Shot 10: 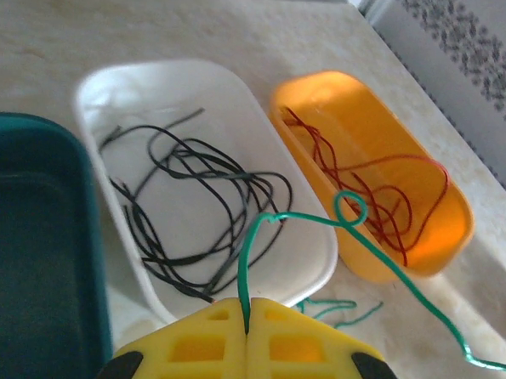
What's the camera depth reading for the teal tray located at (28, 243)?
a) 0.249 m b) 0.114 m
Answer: a
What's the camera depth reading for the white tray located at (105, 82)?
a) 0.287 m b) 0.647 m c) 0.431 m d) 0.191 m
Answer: a
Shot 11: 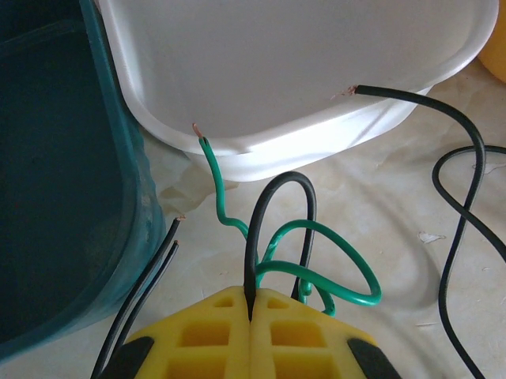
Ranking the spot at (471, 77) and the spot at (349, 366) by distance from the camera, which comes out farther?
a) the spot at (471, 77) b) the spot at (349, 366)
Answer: a
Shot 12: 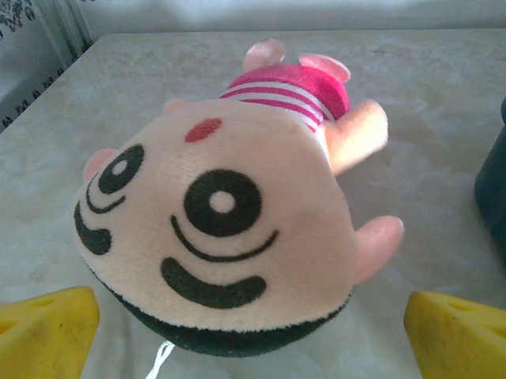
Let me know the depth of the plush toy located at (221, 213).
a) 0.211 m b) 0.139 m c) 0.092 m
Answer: c
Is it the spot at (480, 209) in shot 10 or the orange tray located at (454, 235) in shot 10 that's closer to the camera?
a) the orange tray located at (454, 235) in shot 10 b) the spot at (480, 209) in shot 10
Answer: a
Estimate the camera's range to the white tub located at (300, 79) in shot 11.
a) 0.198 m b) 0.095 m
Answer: a
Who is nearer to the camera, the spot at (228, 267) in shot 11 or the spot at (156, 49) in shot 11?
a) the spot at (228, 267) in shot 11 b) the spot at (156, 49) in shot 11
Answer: a
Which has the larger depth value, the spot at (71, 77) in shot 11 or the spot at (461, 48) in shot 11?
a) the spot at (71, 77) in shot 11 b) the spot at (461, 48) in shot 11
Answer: a
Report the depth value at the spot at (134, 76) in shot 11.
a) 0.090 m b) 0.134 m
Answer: b
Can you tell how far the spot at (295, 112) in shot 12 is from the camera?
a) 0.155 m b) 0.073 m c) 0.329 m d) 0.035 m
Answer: a
